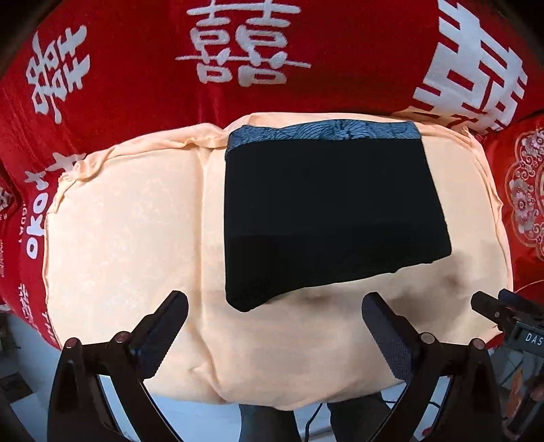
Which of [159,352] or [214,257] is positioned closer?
[159,352]

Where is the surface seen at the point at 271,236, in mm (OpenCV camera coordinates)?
(1, 1, 220)

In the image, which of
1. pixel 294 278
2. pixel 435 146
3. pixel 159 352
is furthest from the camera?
pixel 435 146

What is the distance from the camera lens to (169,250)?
0.300 metres

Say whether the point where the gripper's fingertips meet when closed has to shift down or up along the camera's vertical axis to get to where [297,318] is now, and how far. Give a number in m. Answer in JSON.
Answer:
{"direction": "down", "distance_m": 0.082}

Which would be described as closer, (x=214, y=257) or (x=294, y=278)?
(x=294, y=278)

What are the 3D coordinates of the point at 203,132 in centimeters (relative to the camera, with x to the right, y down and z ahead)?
(-11.4, -17.6, 31.2)

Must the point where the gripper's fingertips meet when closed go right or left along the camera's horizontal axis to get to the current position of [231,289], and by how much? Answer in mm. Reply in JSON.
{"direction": "left", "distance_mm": 41}

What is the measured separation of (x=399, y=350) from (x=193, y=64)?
1.210 feet

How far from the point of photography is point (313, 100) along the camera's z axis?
286 mm

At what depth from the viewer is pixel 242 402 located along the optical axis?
0.273 meters

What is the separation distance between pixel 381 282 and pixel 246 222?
0.700ft

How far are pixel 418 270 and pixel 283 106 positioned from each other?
0.348 meters

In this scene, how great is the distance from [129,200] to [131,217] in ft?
0.108

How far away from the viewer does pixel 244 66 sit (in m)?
0.222

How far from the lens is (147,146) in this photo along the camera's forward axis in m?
0.317

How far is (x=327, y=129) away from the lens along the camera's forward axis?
0.230m

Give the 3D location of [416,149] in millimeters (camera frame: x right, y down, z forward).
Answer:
(204, -120, 223)

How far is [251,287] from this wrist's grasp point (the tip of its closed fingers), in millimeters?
87

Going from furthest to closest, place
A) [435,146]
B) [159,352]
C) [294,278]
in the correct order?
[435,146] → [294,278] → [159,352]

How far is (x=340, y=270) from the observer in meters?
0.212

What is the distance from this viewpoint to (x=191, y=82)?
0.797ft

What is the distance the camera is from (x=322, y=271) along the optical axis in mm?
213

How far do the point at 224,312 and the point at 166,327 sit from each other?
21.5 cm

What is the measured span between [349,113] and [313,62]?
0.403ft

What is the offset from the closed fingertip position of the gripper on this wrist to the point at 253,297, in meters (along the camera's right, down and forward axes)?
(-0.018, 0.030, 0.082)

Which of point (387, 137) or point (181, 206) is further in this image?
point (181, 206)
